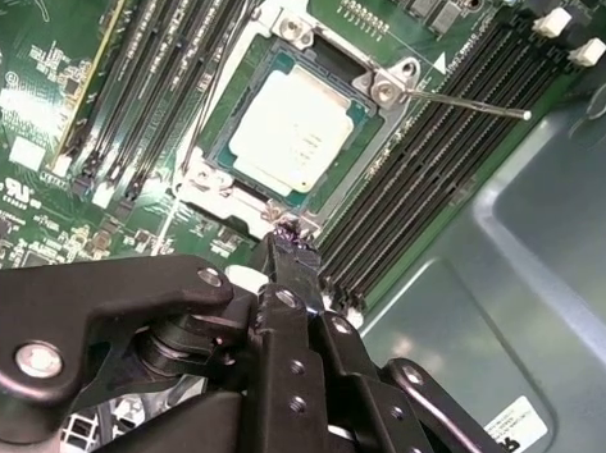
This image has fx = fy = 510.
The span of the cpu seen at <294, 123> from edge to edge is 4.3 cm.
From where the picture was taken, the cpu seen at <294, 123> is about 21.2 cm away.
